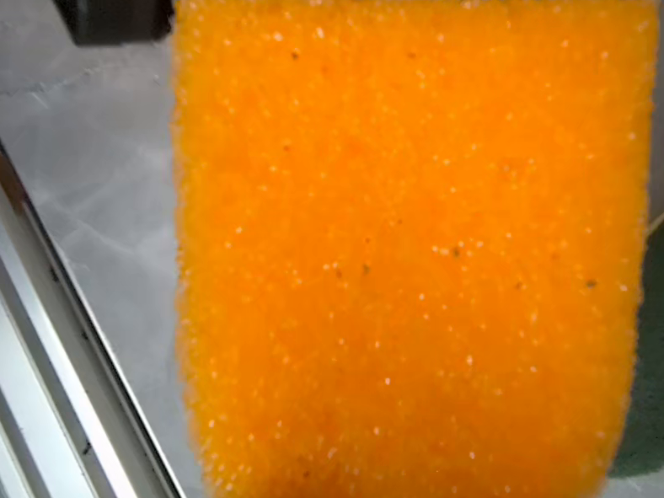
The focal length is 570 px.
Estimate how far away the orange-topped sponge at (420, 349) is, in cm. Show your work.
Physical size ≈ 7.0 cm
Edges: (179, 344), (634, 354)
Size in the image = √((634 − 179)² + (354 − 344)²) = 455 px
Depth = focal length × physical size ÷ size in the image = 570 × 7.0 ÷ 455 = 8.8 cm
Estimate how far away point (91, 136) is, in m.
0.284
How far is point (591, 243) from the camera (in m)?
0.083
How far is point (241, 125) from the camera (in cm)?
8.4
